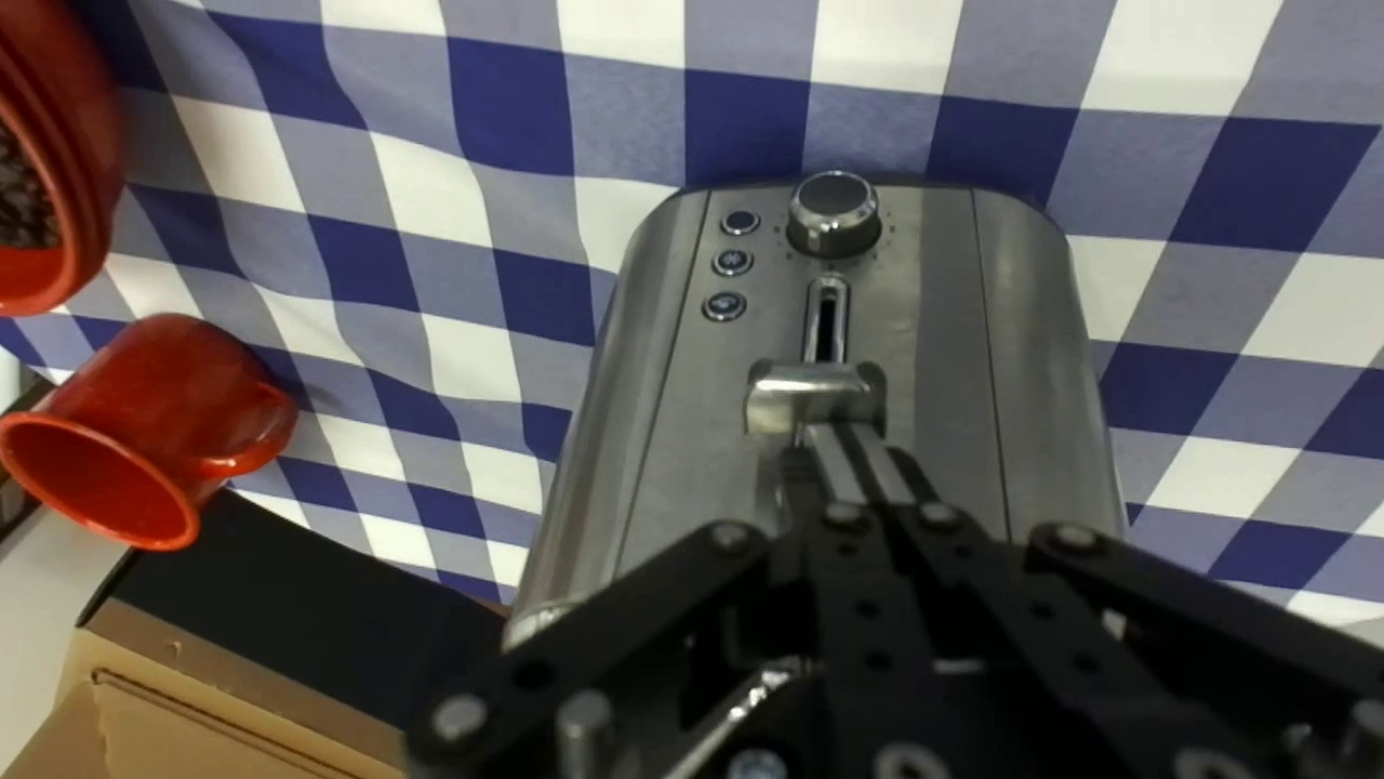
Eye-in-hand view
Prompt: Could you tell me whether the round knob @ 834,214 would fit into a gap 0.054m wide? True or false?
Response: true

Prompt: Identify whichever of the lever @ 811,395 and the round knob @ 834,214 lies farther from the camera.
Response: round knob

